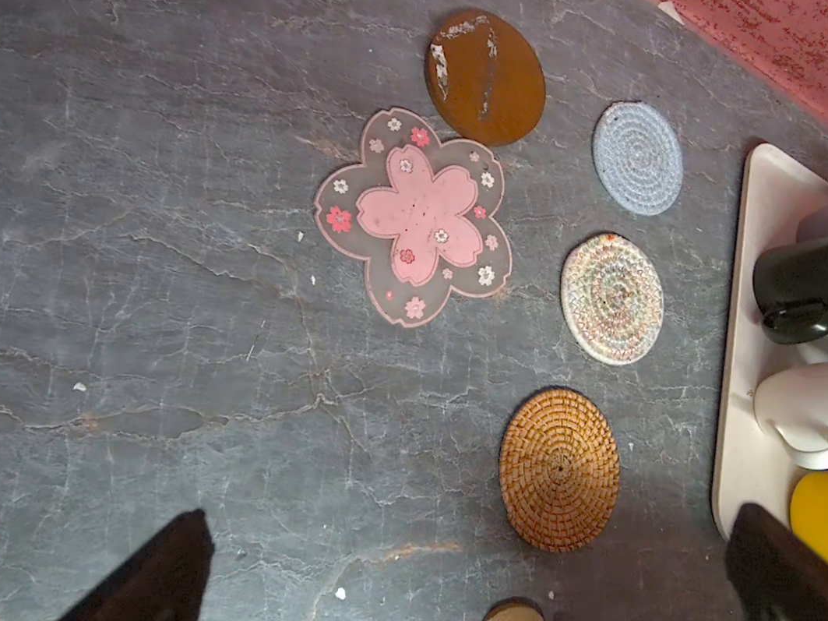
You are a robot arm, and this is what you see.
Query: What would you say the width of the wooden disc seen at x=487, y=89 is, in cm? No need to be exact. Answer in JSON.
Result: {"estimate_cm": 11}
Query: How far apart, point to point, are the handle seen at x=794, y=323 and the pink flower coaster seen at x=405, y=209, in cm? No need to be exact. Answer in JSON.
Result: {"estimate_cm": 37}
Query: Which is at less depth: the handle seen at x=794, y=323 or the pink flower coaster? Answer in JSON.
Result: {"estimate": "pink flower coaster"}
